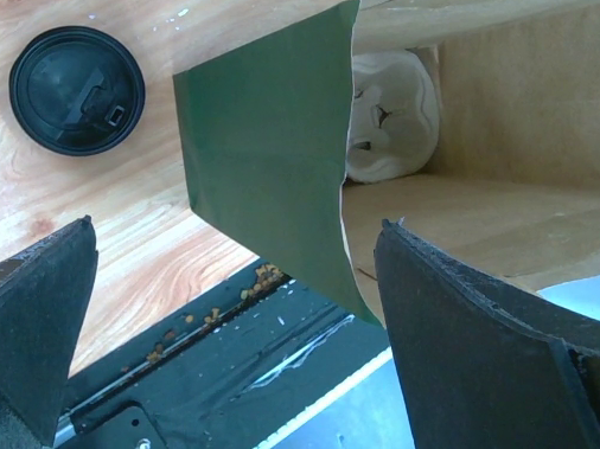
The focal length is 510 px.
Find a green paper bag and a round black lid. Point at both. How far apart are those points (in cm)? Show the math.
Green paper bag: at (581, 64), depth ~ 30.0 cm
Round black lid: at (75, 72), depth ~ 36.9 cm
Gap across the image ~ 32.1 cm
Depth gap = 36.9 - 30.0 = 6.9 cm
Distance = sqrt(gap across the image**2 + depth gap**2) = sqrt(32.1**2 + 6.9**2) = 32.8 cm
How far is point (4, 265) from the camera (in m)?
0.103
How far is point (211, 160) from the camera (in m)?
0.332
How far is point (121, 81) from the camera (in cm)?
38.0
